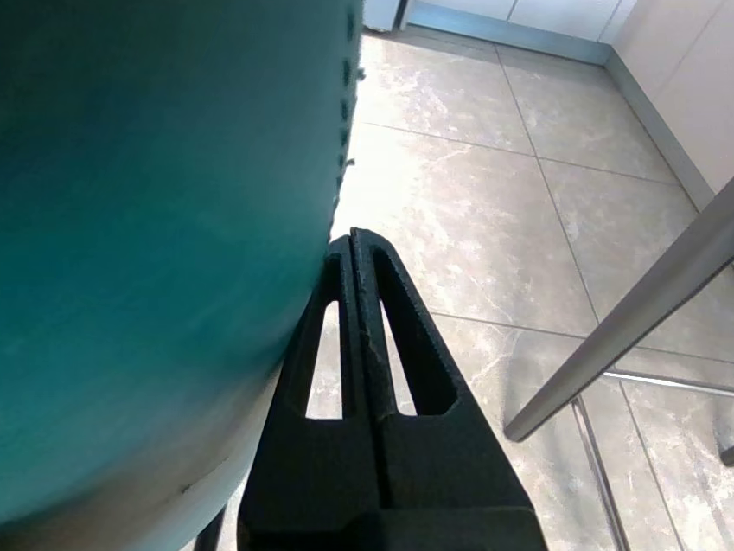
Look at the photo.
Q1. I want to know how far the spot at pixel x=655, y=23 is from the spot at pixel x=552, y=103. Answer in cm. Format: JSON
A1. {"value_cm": 44.3}

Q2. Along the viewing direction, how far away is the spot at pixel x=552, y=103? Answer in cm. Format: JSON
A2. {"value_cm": 181.7}

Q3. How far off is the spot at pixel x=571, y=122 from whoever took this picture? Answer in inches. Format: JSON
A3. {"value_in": 69.2}

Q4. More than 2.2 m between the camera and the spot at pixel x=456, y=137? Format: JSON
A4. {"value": false}

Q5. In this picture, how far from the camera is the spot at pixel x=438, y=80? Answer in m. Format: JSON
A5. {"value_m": 1.740}

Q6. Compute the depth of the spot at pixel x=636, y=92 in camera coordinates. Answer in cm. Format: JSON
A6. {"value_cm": 193.7}

